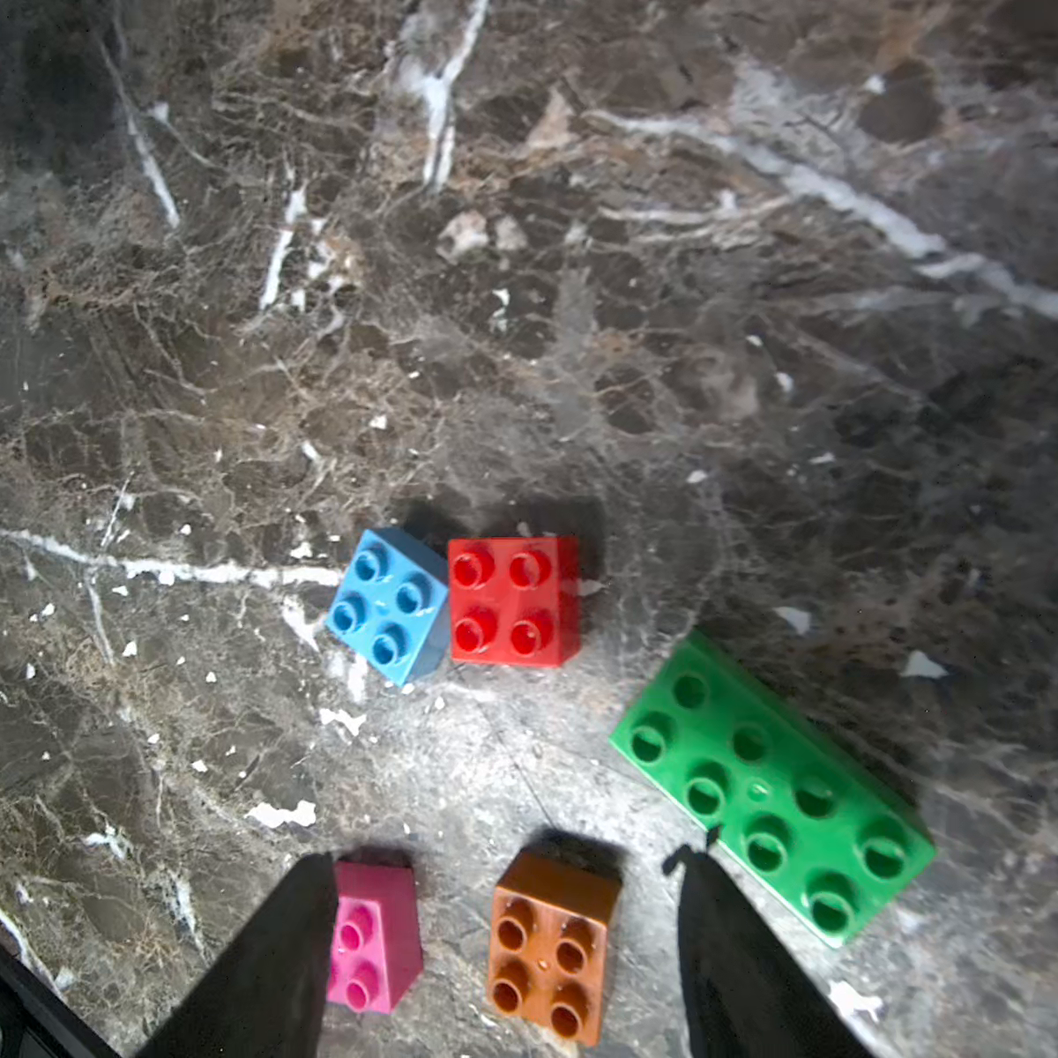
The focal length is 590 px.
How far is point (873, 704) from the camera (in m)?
0.142
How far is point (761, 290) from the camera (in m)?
0.149
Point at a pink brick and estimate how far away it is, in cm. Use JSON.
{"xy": [376, 960], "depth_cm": 17.8}
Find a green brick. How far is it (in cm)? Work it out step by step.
Position in the image: (810, 821)
Edges: (720, 843), (822, 734)
Size in the image = √((822 − 720)² + (843 − 734)²) = 149 px
Actual size ≈ 3.3 cm
Depth = focal length × actual size ÷ size in the image = 590 × 3.3 ÷ 149 = 13.1 cm
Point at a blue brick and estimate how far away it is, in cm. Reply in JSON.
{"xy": [387, 614], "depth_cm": 17.3}
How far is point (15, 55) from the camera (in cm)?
26.0
